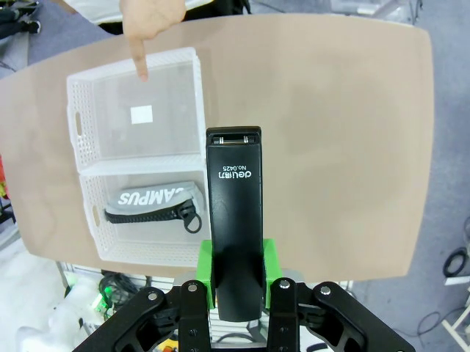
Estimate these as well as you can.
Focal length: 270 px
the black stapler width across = 2.4 centimetres
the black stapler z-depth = 12.4 centimetres
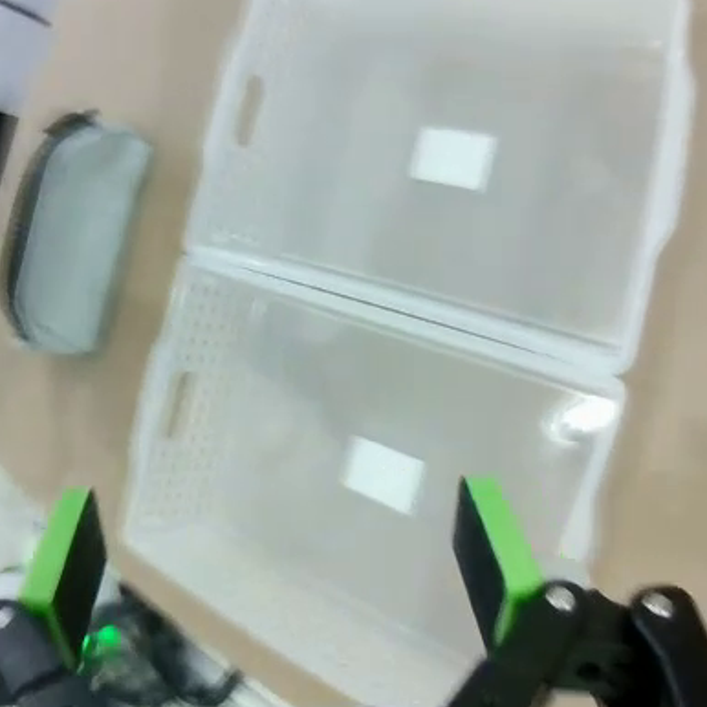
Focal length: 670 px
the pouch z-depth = 58.4 centimetres
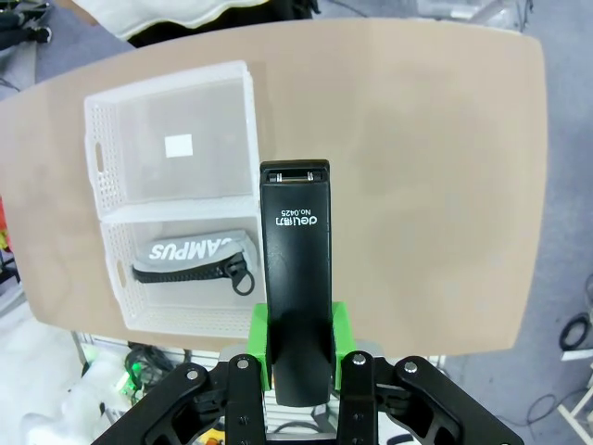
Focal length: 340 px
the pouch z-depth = 53.6 centimetres
